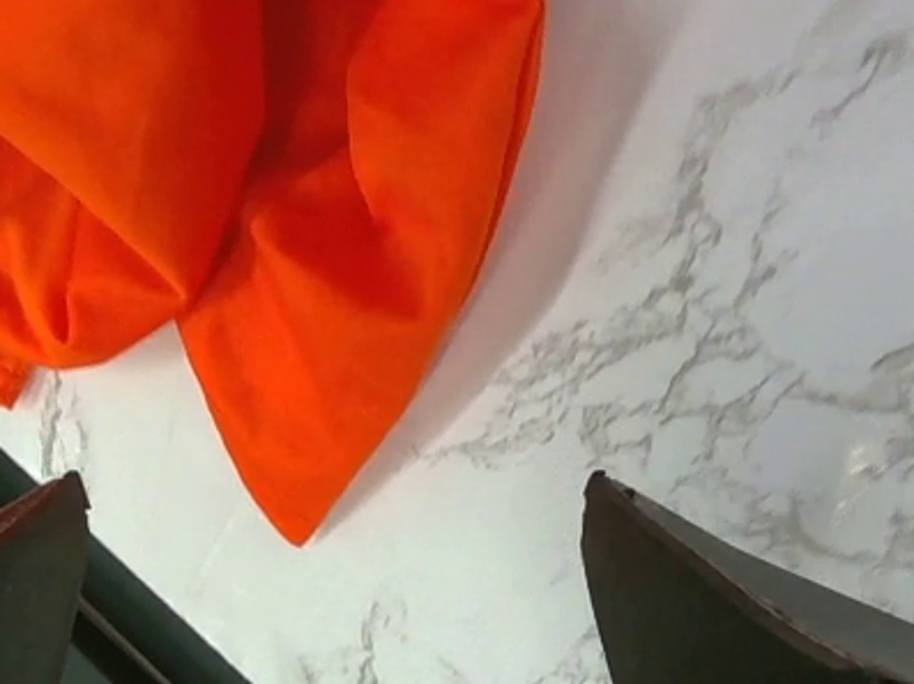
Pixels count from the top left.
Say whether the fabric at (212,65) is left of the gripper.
yes
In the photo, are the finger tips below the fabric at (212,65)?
Yes.
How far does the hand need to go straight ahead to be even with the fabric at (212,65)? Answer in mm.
123 millimetres or so.
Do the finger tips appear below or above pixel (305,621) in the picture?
The finger tips appear above pixel (305,621) in the picture.
